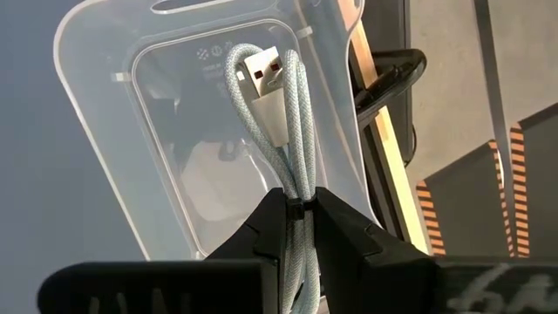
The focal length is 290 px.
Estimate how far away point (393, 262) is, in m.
0.057
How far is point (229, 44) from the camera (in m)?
0.221
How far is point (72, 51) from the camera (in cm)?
19.2
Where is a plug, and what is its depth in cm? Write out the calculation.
Position in the image: (262, 64)
Opposite edges: (260, 52), (276, 147)
Span in the image = √((276 − 260)² + (147 − 52)²) = 96 px
Real span ≈ 3.4 cm
Depth = focal length × real span ÷ span in the image = 290 × 3.4 ÷ 96 = 10.3 cm
